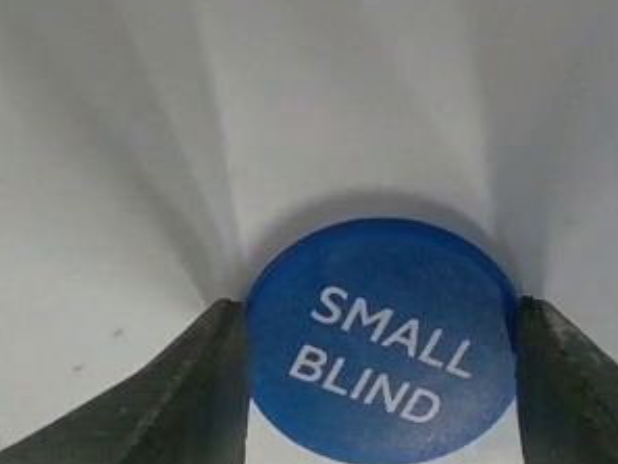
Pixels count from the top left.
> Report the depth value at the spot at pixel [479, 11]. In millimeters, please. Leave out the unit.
126
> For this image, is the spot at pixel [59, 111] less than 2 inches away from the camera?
no
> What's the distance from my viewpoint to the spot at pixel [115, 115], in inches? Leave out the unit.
5.4
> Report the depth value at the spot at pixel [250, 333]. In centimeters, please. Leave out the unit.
15.0
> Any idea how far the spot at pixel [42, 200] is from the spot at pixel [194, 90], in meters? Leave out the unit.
0.032
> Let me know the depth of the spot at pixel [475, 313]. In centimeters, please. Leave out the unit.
14.5
